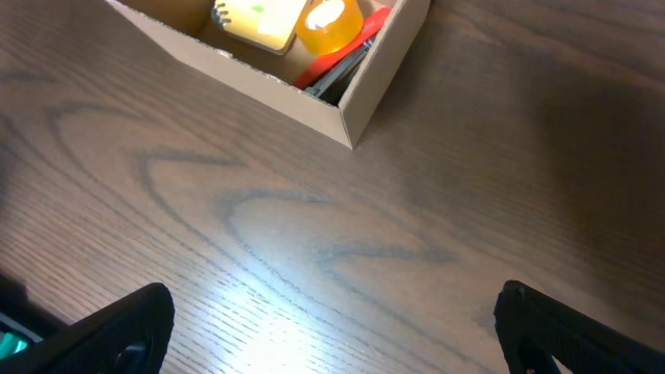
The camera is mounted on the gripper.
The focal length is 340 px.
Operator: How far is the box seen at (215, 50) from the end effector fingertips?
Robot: approx 17 centimetres
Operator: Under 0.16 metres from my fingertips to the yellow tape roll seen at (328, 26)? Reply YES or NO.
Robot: NO.
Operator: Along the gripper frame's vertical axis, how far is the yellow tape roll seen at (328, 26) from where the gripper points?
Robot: 8 centimetres up.
